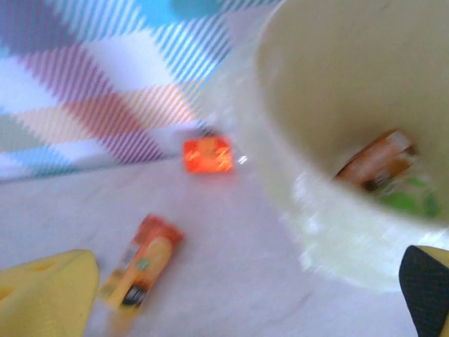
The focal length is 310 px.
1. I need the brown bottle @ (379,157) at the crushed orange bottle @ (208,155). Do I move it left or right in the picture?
left
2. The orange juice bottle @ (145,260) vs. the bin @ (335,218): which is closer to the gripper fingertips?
the bin
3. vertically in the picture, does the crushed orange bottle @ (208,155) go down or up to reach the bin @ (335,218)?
down
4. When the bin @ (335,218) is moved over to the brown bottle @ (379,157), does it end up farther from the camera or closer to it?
farther
